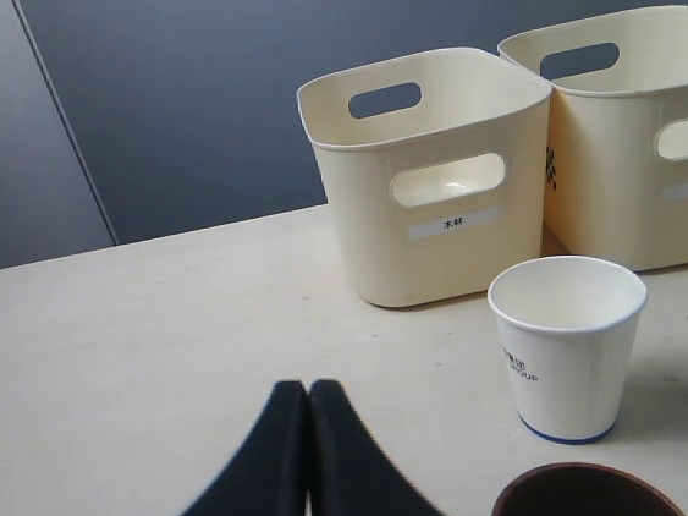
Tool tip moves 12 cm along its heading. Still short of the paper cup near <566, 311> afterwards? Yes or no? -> yes
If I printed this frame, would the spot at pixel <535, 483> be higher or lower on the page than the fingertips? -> lower
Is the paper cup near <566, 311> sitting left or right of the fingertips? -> right
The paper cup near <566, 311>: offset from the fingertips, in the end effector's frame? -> 16.3 cm right; 8.6 cm down; 24.0 cm forward
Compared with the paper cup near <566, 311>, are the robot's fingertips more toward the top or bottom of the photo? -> bottom
